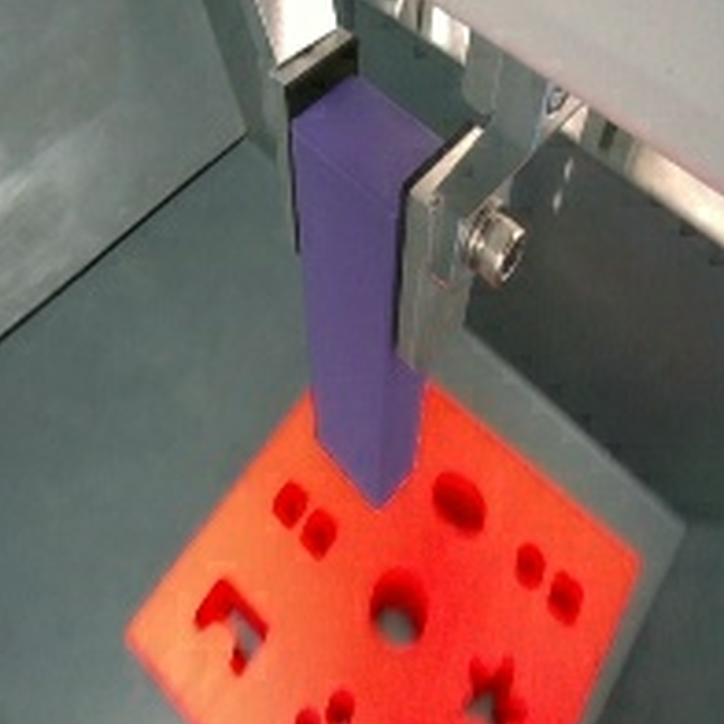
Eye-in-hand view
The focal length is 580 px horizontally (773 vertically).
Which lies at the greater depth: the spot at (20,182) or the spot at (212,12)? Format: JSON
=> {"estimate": "spot at (212,12)"}
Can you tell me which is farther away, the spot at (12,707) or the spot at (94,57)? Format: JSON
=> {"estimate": "spot at (94,57)"}
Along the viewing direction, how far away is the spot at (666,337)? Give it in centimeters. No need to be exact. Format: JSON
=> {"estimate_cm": 39}
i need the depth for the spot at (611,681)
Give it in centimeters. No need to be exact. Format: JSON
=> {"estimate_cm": 38}
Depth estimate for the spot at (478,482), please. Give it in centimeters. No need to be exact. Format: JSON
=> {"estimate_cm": 39}
